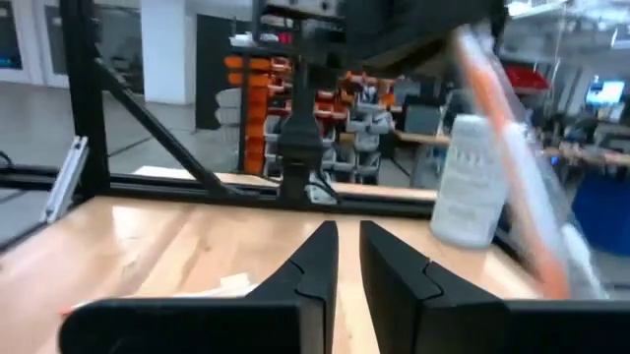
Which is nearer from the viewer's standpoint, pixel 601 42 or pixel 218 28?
pixel 218 28

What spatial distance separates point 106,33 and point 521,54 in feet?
19.980

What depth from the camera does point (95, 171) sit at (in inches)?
22.04

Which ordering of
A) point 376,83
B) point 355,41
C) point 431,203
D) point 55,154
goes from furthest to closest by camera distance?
point 55,154
point 376,83
point 431,203
point 355,41

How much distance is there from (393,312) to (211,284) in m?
0.355

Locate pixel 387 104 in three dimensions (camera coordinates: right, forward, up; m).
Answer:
(0.475, 2.145, 0.500)

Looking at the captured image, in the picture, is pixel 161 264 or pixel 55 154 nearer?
pixel 161 264

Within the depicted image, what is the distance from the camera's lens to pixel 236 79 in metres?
2.523

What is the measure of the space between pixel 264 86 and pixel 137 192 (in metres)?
1.986

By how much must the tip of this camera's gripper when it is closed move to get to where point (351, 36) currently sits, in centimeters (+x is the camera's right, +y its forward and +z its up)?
(1.0, 7.9, 10.3)

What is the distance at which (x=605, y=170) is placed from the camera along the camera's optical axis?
252.6 cm

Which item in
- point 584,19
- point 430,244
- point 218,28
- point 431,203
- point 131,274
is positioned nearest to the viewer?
point 131,274

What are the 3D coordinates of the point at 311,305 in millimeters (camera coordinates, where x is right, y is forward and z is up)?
(-1, 41, -16)

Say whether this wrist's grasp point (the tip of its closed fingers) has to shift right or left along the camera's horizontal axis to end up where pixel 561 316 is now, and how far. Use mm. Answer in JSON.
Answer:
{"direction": "right", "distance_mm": 16}

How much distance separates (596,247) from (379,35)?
11.047 feet

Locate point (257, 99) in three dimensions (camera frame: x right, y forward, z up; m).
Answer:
(-0.466, 2.495, 0.620)

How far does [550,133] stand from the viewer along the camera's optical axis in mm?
2608

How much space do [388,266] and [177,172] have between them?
2.311 ft

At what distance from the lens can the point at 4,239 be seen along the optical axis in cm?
41.8

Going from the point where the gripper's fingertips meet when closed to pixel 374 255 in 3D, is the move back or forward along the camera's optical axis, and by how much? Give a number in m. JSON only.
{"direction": "back", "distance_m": 0.024}

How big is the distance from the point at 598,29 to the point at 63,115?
7212mm

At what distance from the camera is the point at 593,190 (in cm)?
262.2

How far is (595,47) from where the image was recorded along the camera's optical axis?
175.62 inches

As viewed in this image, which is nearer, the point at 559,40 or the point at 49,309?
the point at 49,309

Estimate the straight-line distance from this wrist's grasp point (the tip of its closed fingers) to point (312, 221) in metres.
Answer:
0.470

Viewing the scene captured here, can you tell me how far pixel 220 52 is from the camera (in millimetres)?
3654

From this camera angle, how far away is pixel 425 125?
85.17 inches
